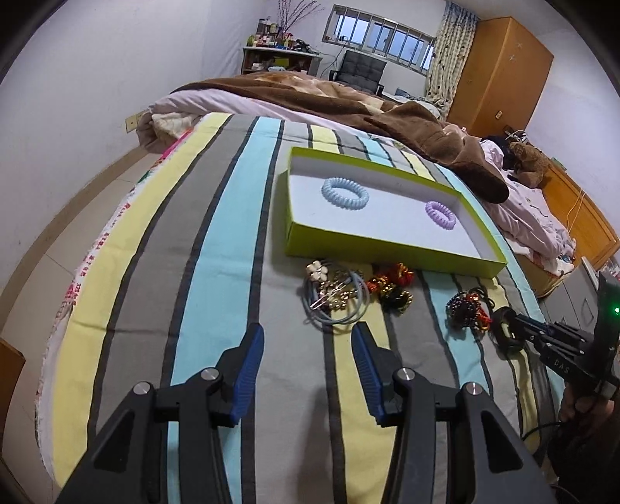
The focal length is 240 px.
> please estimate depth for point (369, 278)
Looks like 7.9 in.
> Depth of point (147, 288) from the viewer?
5.7 in from the camera.
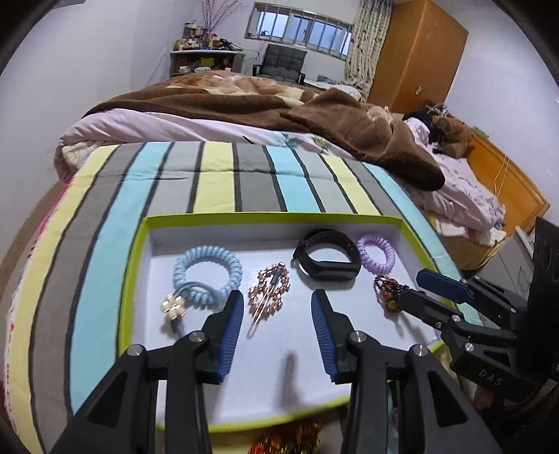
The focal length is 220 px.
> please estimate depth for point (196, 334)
Looks like 3.1 in.
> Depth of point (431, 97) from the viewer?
50.6 in from the camera.
